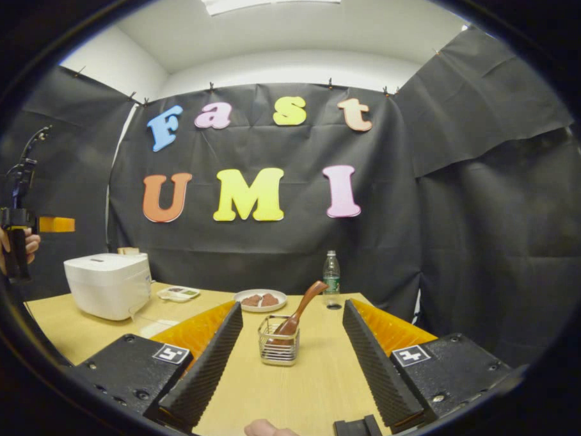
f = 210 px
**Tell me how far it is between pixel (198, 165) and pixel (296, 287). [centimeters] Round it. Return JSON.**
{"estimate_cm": 92}

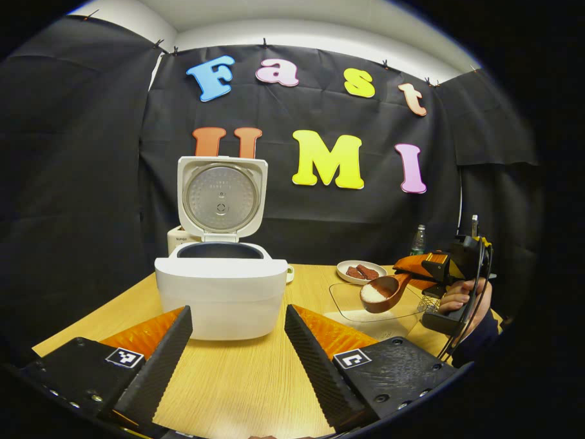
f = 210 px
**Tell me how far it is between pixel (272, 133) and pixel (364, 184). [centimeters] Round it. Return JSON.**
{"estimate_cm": 48}

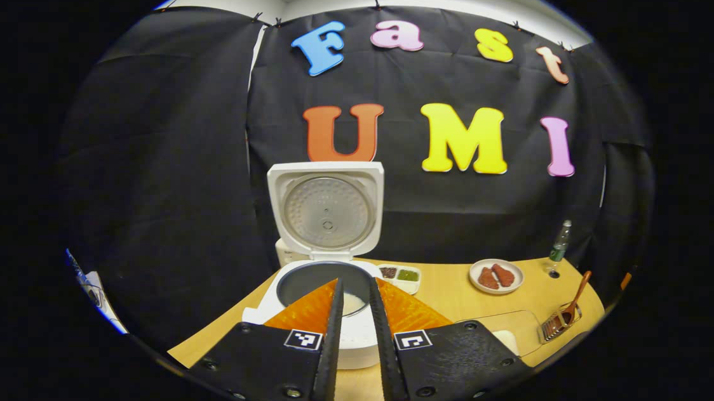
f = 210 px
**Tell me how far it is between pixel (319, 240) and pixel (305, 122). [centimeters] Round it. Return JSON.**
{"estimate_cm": 54}

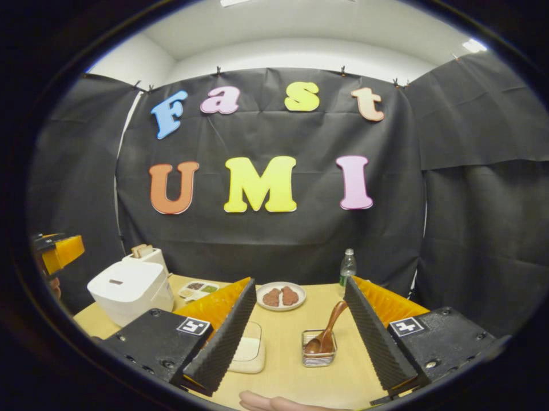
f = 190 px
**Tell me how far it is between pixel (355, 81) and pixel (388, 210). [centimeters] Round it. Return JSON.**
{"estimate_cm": 99}

